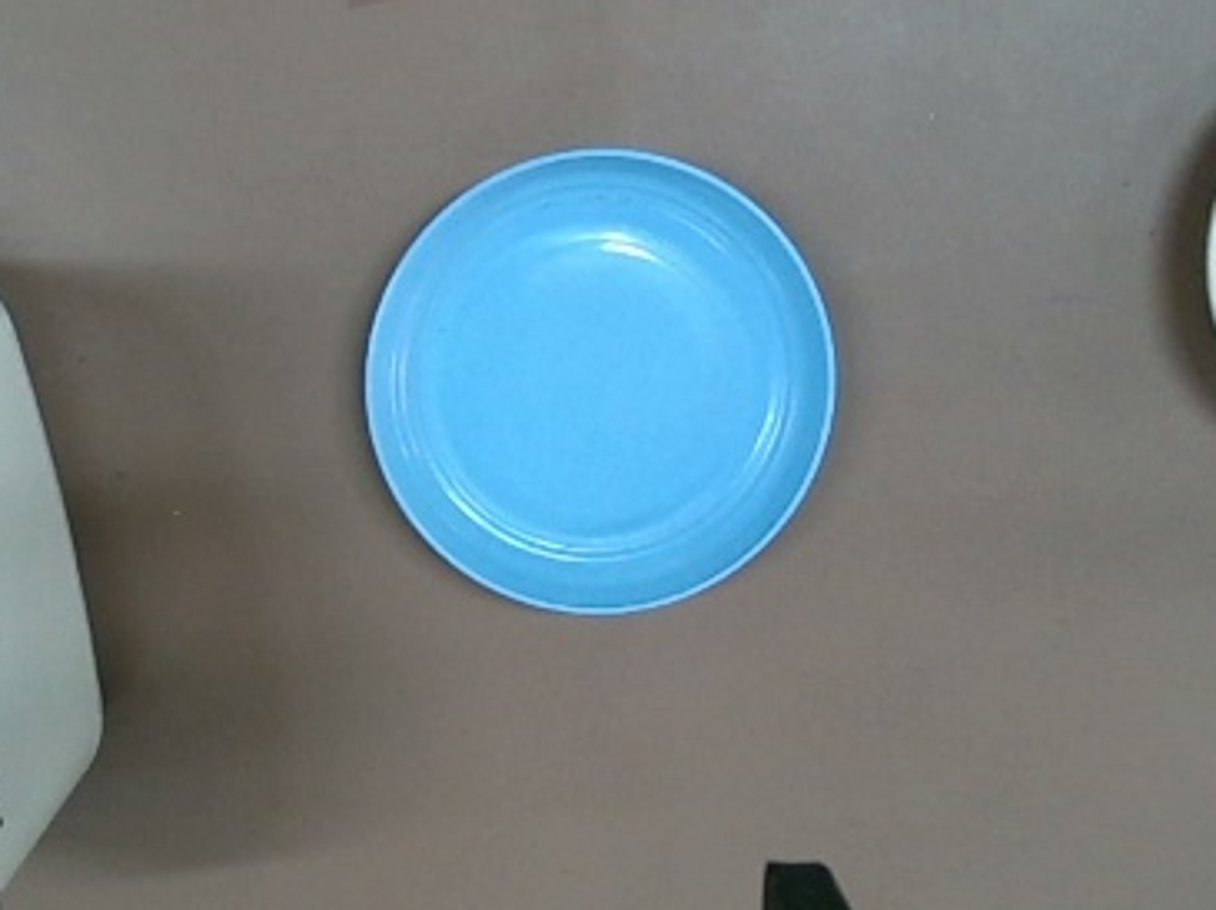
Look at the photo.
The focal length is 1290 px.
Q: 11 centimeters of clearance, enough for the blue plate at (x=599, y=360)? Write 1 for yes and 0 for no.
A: 0
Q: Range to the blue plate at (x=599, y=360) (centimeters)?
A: around 55.8 centimeters
